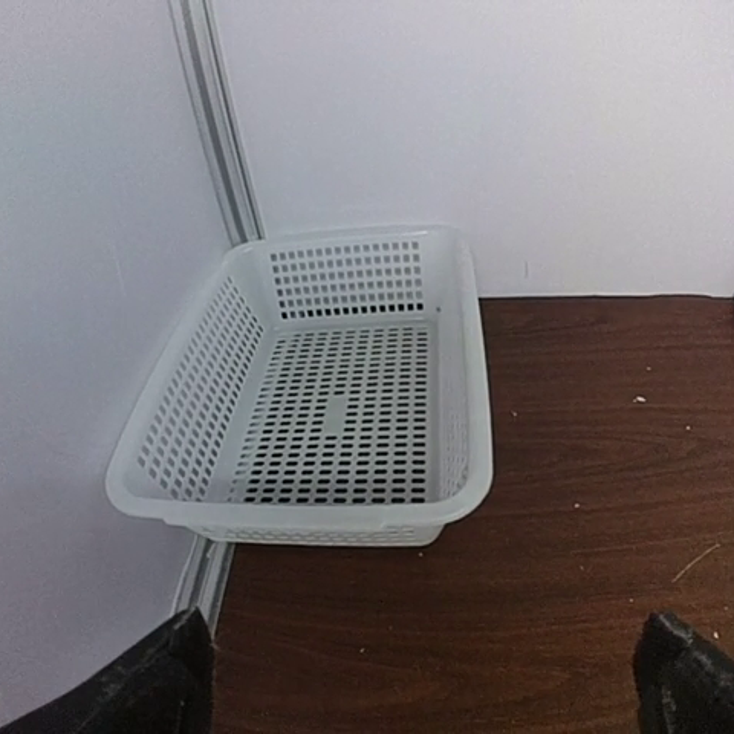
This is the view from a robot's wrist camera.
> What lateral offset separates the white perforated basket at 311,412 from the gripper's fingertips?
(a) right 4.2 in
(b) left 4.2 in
(b) left 4.2 in
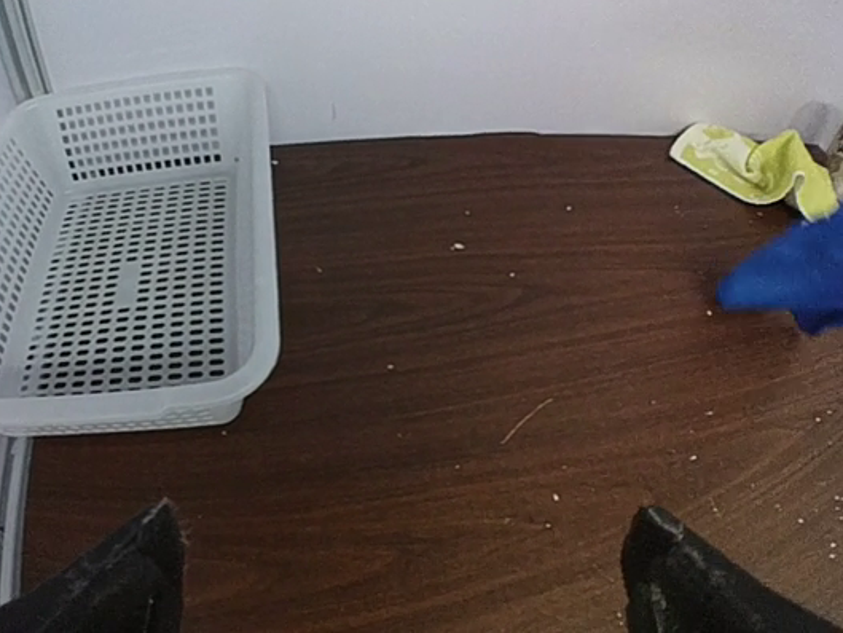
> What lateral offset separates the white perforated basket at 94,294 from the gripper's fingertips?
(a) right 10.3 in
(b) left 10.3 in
(b) left 10.3 in
